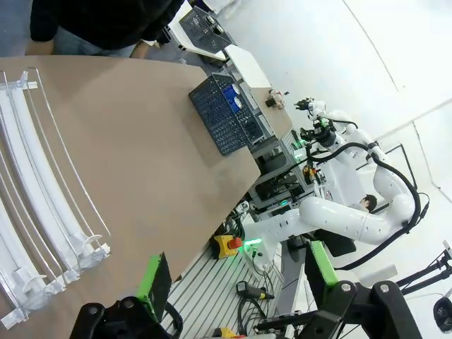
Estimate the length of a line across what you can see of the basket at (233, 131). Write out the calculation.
Real size ≈ 28.2 cm
Edges: (206, 79), (243, 145)
Apparent size = √((243 − 206)² + (145 − 79)²) = 76 px
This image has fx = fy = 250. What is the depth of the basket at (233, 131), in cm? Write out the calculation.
Distance from the camera = focal length × real size / apparent size = 250 × 28.2 / 76 = 92.8 cm
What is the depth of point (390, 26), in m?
3.185
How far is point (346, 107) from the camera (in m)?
4.173
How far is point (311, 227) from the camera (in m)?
0.962
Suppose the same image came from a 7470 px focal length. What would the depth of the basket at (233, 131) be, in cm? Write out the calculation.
Distance from the camera = focal length × real size / apparent size = 7470 × 28.2 / 76 = 2771.8 cm
